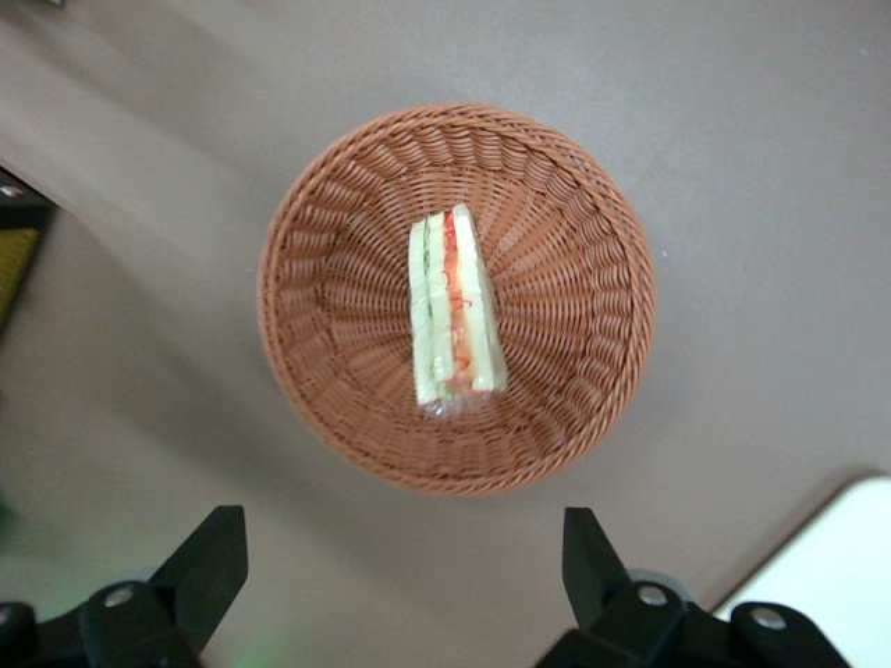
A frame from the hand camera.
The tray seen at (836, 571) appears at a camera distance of 46.7 centimeters.
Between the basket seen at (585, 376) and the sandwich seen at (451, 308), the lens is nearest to the sandwich.
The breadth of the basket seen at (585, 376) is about 28.9 centimeters.
